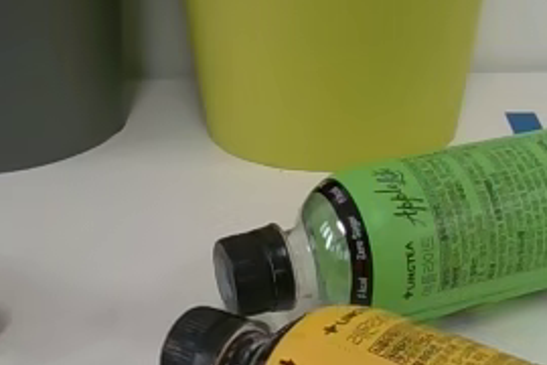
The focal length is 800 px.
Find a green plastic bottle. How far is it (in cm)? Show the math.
Location: (452, 230)
Endpoints: (457, 149), (487, 302)
Apparent size = √((487 - 457)² + (302 - 149)²) = 156 px
True size ≈ 5.9 cm
Distance from the camera = focal length × true size / apparent size = 800 × 5.9 / 156 = 30.3 cm
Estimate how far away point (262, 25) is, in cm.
40.2
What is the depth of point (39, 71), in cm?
43.9
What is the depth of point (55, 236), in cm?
39.0
